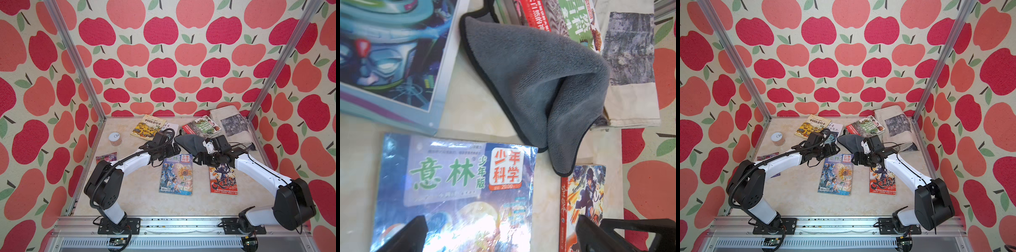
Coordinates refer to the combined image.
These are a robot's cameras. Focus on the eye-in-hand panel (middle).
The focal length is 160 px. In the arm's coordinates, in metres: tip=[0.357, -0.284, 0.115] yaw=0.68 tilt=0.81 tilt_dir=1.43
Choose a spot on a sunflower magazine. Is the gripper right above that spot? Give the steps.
Sunflower magazine: pixel (455, 189)
Where the gripper would land: (448, 186)
Gap right in the image: about 0.008 m
Gap up in the image: about -0.005 m
Image right, in the arm's axes = (cos(yaw), sin(yaw)) = (cos(0.68), sin(0.68)) = (0.778, 0.629)
Image up, in the arm's axes = (-sin(yaw), cos(yaw)) = (-0.629, 0.778)
Move = gap right * image right + gap up * image up = 0.008 * (0.778, 0.629) + (-0.005) * (-0.629, 0.778) = (0.009, 0.001) m
New position = tip + move = (0.357, -0.284) + (0.009, 0.001) = (0.366, -0.283) m
Length of the move = sqrt(0.009^2 + 0.001^2) = 0.009 m
Lined up (within 0.02 m)? 0.009 < 0.02, so yes
